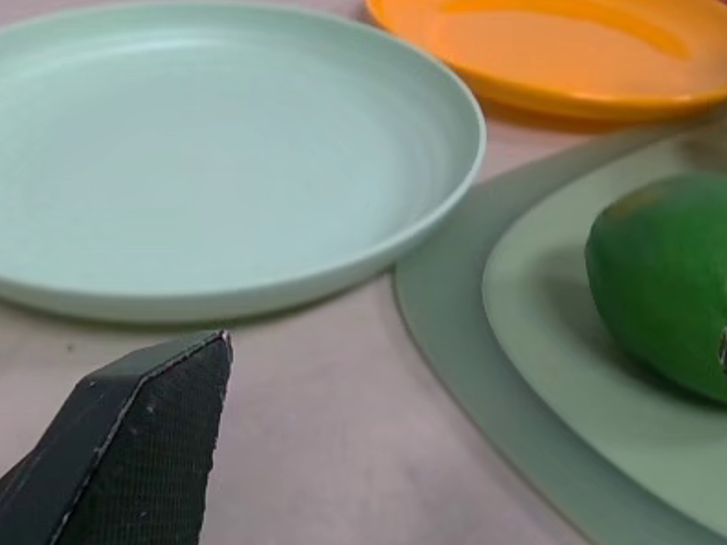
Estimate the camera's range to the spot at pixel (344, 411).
Estimated at 17.6 centimetres.
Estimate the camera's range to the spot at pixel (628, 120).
Estimated at 29.0 centimetres.
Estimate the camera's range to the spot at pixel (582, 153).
Estimated at 27.5 centimetres.
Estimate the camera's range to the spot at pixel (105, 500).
Estimated at 6.7 centimetres.
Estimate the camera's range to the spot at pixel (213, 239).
Estimated at 22.3 centimetres.
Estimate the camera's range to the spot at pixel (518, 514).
Estimated at 15.5 centimetres.
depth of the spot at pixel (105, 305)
About 17.9 centimetres.
